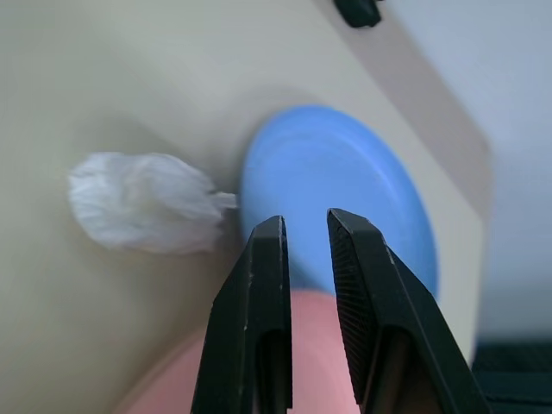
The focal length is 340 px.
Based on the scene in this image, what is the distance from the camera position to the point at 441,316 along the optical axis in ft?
0.202

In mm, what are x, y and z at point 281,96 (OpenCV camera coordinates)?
(7, -95, 296)

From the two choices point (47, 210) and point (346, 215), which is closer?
point (346, 215)

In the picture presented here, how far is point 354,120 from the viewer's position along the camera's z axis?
299 millimetres

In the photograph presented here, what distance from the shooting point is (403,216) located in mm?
318

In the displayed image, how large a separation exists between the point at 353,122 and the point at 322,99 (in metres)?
0.052

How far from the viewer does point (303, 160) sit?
26.3 centimetres

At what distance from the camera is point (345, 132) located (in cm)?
29.4

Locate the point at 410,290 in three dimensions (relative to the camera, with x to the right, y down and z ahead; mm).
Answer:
(26, 16, 64)

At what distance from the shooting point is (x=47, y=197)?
0.515 ft

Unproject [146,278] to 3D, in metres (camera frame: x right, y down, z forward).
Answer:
(-0.063, 0.036, 0.169)

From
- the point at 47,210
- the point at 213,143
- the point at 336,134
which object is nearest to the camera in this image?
the point at 47,210

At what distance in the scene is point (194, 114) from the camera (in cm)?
22.6

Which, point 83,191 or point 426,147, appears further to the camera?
point 426,147

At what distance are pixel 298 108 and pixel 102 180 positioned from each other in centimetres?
14.8

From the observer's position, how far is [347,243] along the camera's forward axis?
0.255 ft

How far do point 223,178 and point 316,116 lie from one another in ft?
0.324

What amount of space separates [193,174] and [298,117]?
0.101m

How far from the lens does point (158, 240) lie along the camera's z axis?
0.580 feet

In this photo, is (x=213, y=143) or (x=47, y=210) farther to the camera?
(x=213, y=143)

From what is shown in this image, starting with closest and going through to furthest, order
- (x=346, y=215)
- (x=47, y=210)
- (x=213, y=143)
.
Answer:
(x=346, y=215) → (x=47, y=210) → (x=213, y=143)

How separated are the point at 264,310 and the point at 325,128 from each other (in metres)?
0.237

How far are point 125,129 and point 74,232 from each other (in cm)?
6.5
